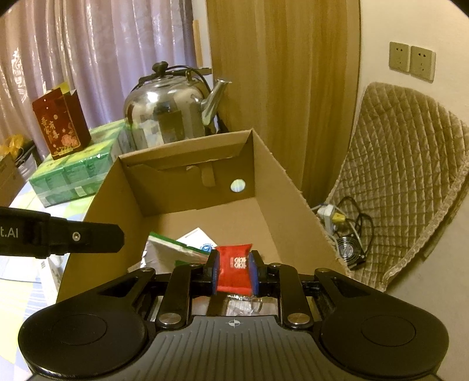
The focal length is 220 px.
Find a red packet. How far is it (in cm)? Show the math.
Position in the image: (234, 270)
Endpoints: (233, 245), (234, 293)
Size in the image = √((234 - 233)² + (293 - 245)²) = 48 px
Actual size ≈ 5.3 cm
Distance = focal length × actual size / size in the image = 220 × 5.3 / 48 = 24.3 cm
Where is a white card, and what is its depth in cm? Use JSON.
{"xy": [196, 237], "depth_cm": 29.5}
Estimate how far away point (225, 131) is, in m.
0.501
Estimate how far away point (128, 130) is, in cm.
49.8
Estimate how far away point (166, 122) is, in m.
0.447
